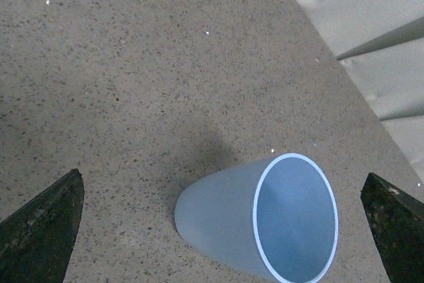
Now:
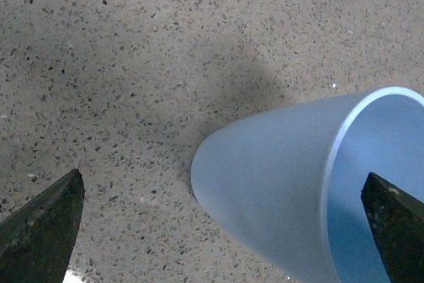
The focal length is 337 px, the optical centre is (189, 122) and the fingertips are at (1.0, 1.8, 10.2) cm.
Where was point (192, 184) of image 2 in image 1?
[175, 222]
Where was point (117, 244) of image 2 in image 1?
[124, 267]
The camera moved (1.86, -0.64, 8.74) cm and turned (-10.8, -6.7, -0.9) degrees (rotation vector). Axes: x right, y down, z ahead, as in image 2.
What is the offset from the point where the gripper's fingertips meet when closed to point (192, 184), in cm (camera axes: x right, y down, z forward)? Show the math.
Match in image 1: (175, 222)
Lens distortion: small
With the camera's turn undone = (175, 222) rotated by (10.8, 6.7, 0.9) degrees = (213, 156)
Disparity in y = 156 - 184 = -28 px
Pixels from centre = 156 - 122 = 34 px
Depth = (focal length * move down - pixels from centre * move ahead) / disparity = (337 * (-0.64) - 34 * 8.74) / (-28) = (-215.68 - 297.16) / (-28) = -512.84 / (-28) = 18.3 cm
Right of the camera = (x - centre x) * depth / focal length = (192 - 189) * 18.3 / 337 = 0.2 cm
Down from the camera = (y - centre y) * depth / focal length = (184 - 122) * 18.3 / 337 = 3.4 cm
Offset = (right, down, depth) - fingertips = (0.2, 3.4, 18.3) - (1.0, 1.8, 10.2) = (-0.8, 1.6, 8.1) cm
Between the fingers? no
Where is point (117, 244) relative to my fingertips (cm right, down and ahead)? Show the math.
Match in image 1: (124, 267)
Lens distortion: small
With the camera's turn undone = (124, 267) rotated by (10.8, 6.7, 0.9) degrees = (165, 194)
Disparity in y = 194 - 244 = -50 px
Pixels from centre = 194 - 122 = 72 px
Depth = (focal length * move down - pixels from centre * move ahead) / disparity = (337 * (-0.64) - 72 * 8.74) / (-50) = (-215.68 - 629.28) / (-50) = -844.96 / (-50) = 16.9 cm
Right of the camera = (x - centre x) * depth / focal length = (117 - 189) * 16.9 / 337 = -3.6 cm
Down from the camera = (y - centre y) * depth / focal length = (244 - 122) * 16.9 / 337 = 6.1 cm
Offset = (right, down, depth) - fingertips = (-3.6, 6.1, 16.9) - (1.0, 1.8, 10.2) = (-4.6, 4.3, 6.7) cm
Between the fingers? no
